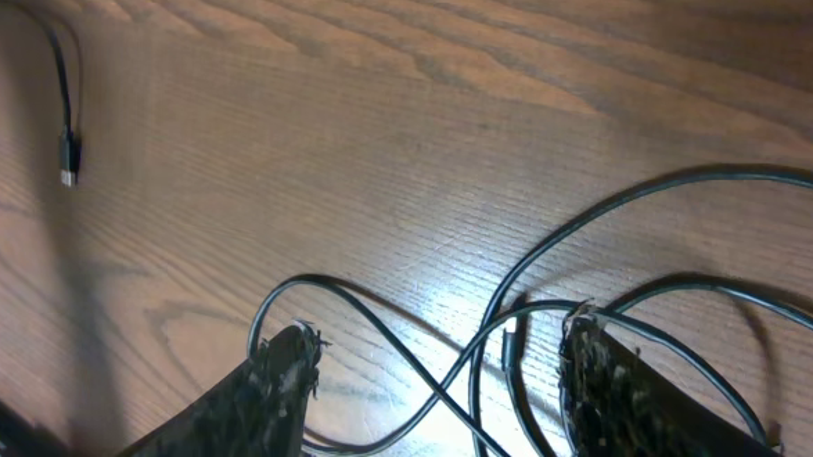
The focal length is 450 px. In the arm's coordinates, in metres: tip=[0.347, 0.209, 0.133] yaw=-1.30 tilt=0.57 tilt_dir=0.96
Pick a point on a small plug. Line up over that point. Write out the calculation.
Small plug: at (68, 143)
Where the gripper would land: (537, 276)
Error right in the picture ≈ -0.373 m
Error up in the picture ≈ 0.085 m
Picture right, in the arm's axes = (cos(yaw), sin(yaw)) = (cos(-1.30), sin(-1.30)) = (0.267, -0.964)
Picture up, in the arm's axes = (-sin(yaw), cos(yaw)) = (0.964, 0.267)
Move = error right × picture right + error up × picture up = -0.373 × (0.267, -0.964) + 0.085 × (0.964, 0.267) = (-0.018, 0.382) m
Target = tip + move = (0.347, 0.209) + (-0.018, 0.382) = (0.329, 0.591) m
Length of the move = √((-0.018)² + 0.382²) = 0.382 m
Lined up before the move (within 0.02 m)? 0.382 ≥ 0.02, so no
